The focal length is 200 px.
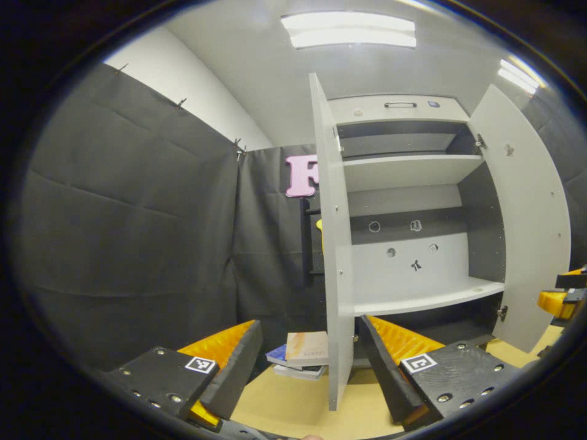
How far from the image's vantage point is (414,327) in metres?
0.485

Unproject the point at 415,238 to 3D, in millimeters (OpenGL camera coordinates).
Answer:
(461, -81, -636)

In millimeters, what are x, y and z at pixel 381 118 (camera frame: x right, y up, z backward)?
(287, 391, -527)

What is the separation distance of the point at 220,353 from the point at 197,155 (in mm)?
1172

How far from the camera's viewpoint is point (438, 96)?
41.3cm

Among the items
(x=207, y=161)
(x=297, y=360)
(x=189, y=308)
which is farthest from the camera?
(x=207, y=161)

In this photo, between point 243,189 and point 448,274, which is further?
point 243,189

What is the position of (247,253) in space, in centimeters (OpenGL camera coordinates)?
(-27.6, -22.7, -114.1)

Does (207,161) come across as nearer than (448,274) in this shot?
No

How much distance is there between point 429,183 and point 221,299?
1220mm

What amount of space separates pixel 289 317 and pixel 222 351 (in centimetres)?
105.4

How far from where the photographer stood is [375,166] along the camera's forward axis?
54.5cm

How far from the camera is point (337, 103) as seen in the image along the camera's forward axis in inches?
23.97

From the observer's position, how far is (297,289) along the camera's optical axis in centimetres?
102.5

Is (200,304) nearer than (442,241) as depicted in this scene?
No

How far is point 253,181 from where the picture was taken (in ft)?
4.100

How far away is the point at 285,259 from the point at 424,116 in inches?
40.02

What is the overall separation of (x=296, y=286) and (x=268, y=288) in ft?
0.542

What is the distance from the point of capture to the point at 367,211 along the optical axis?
2.379 ft

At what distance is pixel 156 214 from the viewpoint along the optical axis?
0.714 m

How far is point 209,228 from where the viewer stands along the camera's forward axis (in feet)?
3.339

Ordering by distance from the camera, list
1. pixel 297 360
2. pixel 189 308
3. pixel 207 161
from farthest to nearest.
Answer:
pixel 207 161 > pixel 189 308 > pixel 297 360

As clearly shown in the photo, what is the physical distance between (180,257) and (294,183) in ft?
2.654
